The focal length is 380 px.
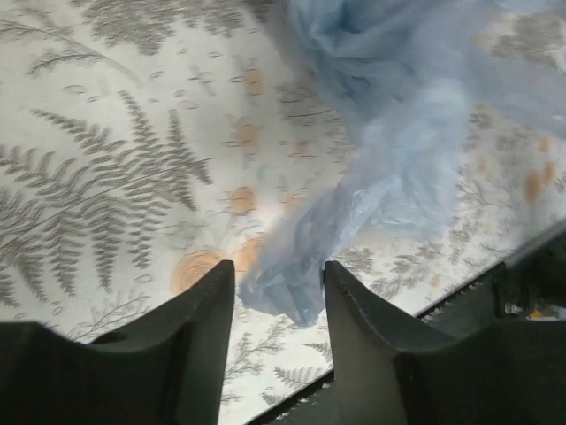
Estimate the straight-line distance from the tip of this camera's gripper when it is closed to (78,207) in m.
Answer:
0.12

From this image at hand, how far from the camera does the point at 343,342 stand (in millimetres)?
98

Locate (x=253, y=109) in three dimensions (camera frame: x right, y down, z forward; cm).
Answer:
(-1.9, -6.7, 24.8)

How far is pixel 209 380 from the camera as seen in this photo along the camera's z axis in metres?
0.09

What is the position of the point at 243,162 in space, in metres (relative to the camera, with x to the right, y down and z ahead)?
(-0.025, -0.032, 0.248)

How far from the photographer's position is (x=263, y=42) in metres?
0.25

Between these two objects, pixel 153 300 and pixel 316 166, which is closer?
pixel 153 300

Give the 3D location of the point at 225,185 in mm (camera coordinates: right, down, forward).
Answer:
(-36, -17, 243)

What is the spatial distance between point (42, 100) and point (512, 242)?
46.2cm

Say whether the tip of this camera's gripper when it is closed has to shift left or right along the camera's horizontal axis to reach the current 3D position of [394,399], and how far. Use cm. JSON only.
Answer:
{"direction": "right", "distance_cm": 1.7}

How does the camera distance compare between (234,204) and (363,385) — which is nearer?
(363,385)

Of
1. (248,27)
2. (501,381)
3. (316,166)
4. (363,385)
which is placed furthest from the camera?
(316,166)

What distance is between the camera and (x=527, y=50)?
0.41m

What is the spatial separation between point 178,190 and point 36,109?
81 millimetres

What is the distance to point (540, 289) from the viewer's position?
445 mm

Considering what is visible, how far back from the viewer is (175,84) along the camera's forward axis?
22.1 centimetres

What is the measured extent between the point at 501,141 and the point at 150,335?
16.83 inches

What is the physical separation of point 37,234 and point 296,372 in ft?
0.65

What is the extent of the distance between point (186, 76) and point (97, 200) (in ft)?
0.28

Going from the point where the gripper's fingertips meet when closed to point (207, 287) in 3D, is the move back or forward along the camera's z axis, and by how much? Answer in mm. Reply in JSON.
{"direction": "back", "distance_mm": 38}

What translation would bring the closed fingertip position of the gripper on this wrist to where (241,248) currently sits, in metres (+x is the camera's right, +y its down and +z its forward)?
(-0.027, 0.004, 0.104)

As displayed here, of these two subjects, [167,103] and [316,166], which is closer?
[167,103]

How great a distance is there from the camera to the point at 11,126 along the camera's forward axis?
7.22 inches

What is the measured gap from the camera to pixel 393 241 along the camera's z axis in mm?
327

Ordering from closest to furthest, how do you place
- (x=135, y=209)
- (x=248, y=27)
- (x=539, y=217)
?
(x=135, y=209), (x=248, y=27), (x=539, y=217)

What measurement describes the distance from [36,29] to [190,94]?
0.260 feet

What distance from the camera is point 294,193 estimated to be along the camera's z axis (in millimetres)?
271
